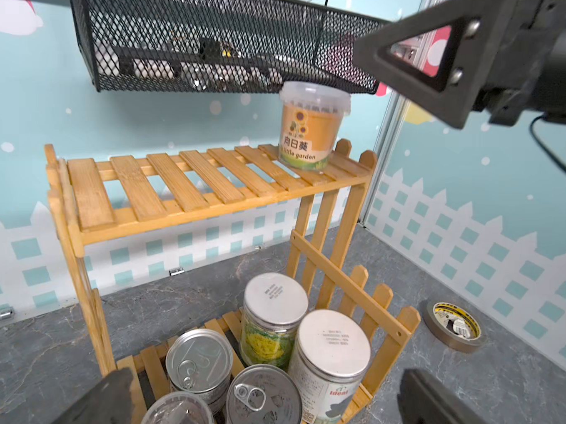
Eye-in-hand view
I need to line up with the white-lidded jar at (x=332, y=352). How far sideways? 3.0 inches to the right
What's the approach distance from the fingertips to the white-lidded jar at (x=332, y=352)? 6.0 inches
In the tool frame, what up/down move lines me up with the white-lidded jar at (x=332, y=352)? 6.3 inches down
